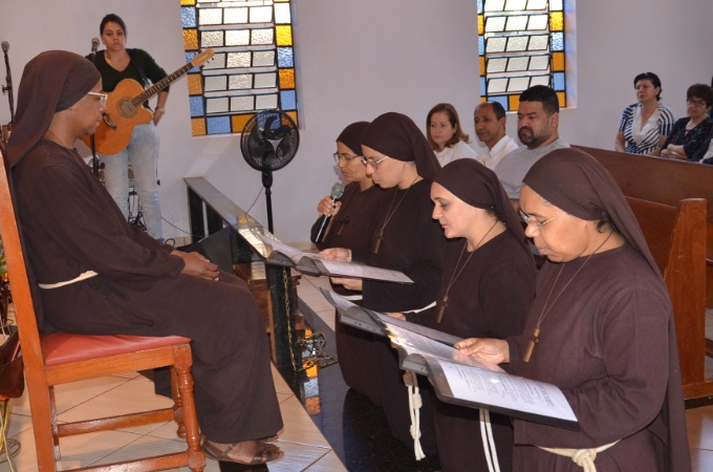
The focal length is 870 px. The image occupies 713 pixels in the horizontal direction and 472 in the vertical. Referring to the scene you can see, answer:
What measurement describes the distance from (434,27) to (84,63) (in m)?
6.42

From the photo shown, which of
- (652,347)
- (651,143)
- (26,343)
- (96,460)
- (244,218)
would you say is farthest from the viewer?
(651,143)

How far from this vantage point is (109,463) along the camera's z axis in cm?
387

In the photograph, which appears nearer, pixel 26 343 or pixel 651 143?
pixel 26 343

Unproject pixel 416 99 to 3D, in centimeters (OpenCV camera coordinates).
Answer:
(66, -149, 944)

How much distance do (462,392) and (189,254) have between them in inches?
86.7

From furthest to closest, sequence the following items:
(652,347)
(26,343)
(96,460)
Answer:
(96,460)
(26,343)
(652,347)

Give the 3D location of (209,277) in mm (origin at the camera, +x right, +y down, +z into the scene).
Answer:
(-635, 178, 3772)

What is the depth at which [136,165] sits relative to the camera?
8008 mm

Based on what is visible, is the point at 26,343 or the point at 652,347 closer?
the point at 652,347

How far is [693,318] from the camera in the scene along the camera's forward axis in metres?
4.20

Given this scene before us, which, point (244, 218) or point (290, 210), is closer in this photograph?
point (244, 218)

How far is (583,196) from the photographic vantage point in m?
2.16

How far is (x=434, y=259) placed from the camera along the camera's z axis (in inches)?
146

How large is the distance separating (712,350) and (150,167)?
5.30 metres

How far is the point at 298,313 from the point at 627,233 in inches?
132

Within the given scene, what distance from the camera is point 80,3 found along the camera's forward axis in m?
8.37

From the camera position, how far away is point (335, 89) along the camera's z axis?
9.17m

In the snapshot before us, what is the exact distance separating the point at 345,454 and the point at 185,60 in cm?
585

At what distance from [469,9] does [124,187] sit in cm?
417

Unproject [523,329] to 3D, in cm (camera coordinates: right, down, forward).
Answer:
(50, 28, 260)

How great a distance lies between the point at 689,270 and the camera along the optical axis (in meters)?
4.11

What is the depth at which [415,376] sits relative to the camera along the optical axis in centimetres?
337
